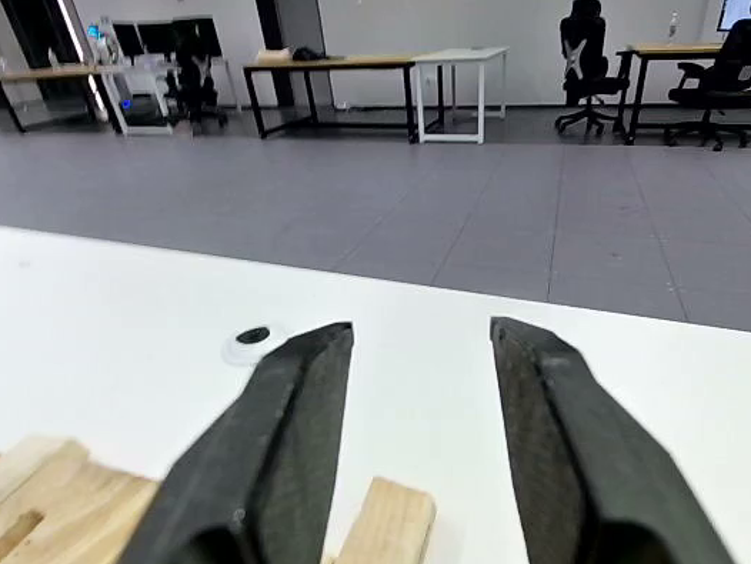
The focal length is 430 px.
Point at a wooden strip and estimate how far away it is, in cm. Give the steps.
Location: (381, 554)
Endpoints: (350, 533), (421, 558)
Apparent size = sqrt((421 - 350)^2 + (558 - 533)^2) = 75 px
Real size ≈ 3.7 cm
Depth = focal length * real size / apparent size = 430 * 3.7 / 75 = 21.2 cm
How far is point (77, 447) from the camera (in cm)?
25.0
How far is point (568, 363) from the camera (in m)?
0.07
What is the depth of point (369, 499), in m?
0.23
